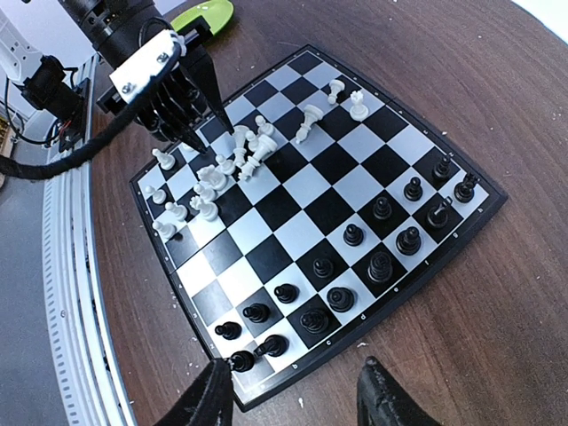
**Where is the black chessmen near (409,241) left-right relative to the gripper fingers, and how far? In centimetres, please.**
8.2 centimetres right

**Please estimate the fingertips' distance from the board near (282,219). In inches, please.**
6.7 inches

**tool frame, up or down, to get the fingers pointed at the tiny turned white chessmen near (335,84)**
Up

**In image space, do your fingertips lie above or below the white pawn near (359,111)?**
Below

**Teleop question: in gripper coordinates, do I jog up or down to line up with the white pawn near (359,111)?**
Up

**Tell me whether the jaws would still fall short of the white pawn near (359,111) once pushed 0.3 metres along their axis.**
No

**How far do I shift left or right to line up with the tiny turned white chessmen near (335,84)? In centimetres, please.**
4.4 centimetres right

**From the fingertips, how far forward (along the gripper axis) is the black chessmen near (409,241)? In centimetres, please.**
11.1 centimetres

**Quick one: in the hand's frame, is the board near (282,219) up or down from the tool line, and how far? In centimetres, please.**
2.2 centimetres down

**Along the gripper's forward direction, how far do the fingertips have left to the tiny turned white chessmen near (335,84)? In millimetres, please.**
242 millimetres

